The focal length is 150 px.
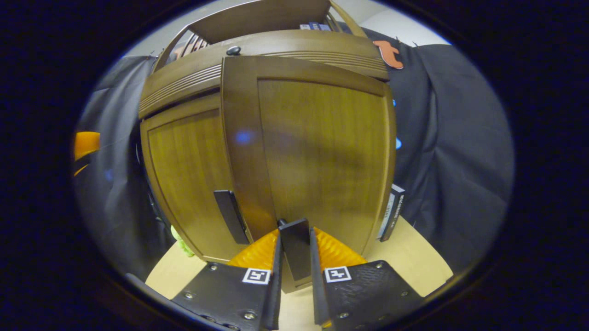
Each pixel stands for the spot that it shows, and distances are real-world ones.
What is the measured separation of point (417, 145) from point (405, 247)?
592 millimetres

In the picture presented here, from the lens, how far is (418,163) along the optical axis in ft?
2.073

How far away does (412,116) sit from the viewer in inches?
21.76

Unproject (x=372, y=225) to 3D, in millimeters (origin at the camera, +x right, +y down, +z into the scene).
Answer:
(179, 151, 288)

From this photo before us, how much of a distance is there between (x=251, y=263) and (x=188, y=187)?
24.0 centimetres

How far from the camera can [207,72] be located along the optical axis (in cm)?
16.5

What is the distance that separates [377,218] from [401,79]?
32.43 inches

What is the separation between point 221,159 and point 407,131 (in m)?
0.812

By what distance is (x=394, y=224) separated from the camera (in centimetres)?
42.8

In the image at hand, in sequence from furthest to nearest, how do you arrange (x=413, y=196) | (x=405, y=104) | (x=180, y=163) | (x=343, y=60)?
1. (x=413, y=196)
2. (x=405, y=104)
3. (x=180, y=163)
4. (x=343, y=60)

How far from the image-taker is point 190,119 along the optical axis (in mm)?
196

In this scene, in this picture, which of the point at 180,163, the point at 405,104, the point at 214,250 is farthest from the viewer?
the point at 405,104

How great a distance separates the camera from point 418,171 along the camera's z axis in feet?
2.125

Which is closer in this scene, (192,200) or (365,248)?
(192,200)

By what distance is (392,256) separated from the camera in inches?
14.11

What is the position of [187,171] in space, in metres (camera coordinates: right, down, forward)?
(-0.201, 0.005, 0.224)

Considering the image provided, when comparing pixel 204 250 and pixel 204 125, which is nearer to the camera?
pixel 204 125

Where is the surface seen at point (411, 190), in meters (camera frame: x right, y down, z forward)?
(0.712, 0.147, 0.691)

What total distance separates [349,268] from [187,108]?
0.317 m

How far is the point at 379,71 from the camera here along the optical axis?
17.6 cm

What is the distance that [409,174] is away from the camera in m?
0.659

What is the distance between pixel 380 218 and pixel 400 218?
0.448 metres

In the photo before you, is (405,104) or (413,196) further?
(413,196)
